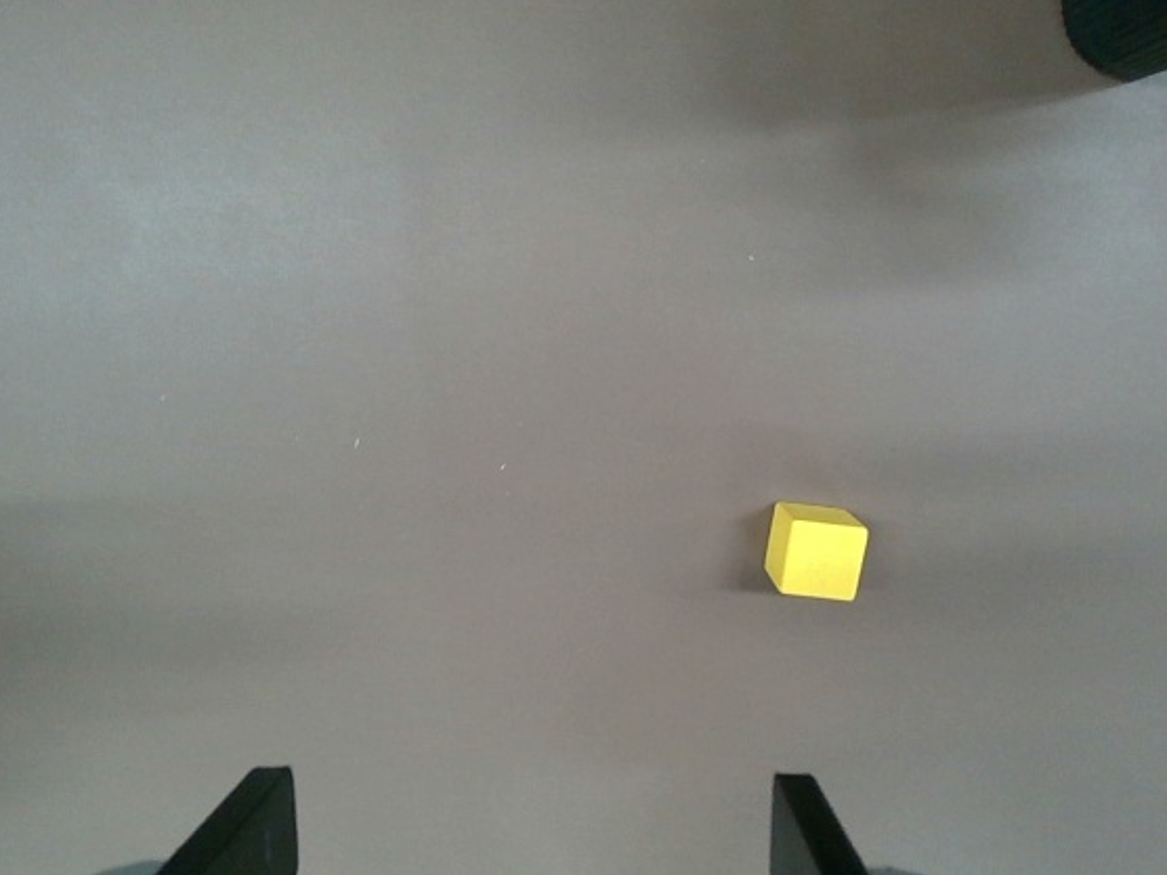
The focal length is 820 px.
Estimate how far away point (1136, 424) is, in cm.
54.5
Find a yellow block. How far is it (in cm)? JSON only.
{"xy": [815, 546], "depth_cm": 51.2}
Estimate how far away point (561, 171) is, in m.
0.506
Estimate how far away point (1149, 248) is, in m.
0.518
